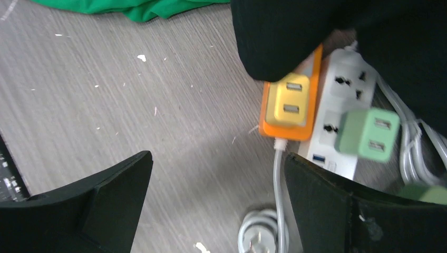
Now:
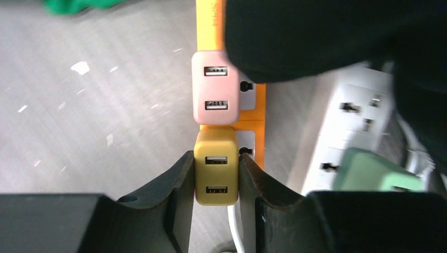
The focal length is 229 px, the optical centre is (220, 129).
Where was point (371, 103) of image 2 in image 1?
[359, 76]
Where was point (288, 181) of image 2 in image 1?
[299, 151]
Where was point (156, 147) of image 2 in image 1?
[191, 118]
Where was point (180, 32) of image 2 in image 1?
[214, 34]
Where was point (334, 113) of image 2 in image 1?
[331, 84]
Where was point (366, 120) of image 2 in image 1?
[356, 91]
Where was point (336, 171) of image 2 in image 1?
[336, 132]
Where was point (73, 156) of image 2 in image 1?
[126, 124]
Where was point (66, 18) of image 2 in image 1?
[137, 25]
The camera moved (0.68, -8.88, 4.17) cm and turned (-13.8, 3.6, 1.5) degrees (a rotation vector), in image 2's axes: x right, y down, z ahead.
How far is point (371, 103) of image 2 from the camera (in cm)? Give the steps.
Same point in image 1: (359, 76)
Lens distortion: small
With the camera's turn undone = (359, 76) rotated by (13.8, -3.6, -1.5) degrees = (349, 13)
Disparity in y = 13 - 103 = -90 px
Pixels from centre = 13 - 129 = -116 px
Depth = (focal length * move down - pixels from centre * move ahead) / disparity = (229 * (-8.88) - (-116) * 4.17) / (-90) = (-2033.52 - (-483.72)) / (-90) = -1549.8 / (-90) = 17.2 cm
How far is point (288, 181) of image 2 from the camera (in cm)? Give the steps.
Same point in image 1: (299, 151)
Lens distortion: small
With the camera's turn undone = (299, 151) rotated by (13.8, -3.6, -1.5) degrees = (283, 94)
Disparity in y = 94 - 181 = -87 px
Pixels from centre = 94 - 129 = -35 px
Depth = (focal length * move down - pixels from centre * move ahead) / disparity = (229 * (-8.88) - (-35) * 4.17) / (-87) = (-2033.52 - (-145.95)) / (-87) = -1887.57 / (-87) = 21.7 cm
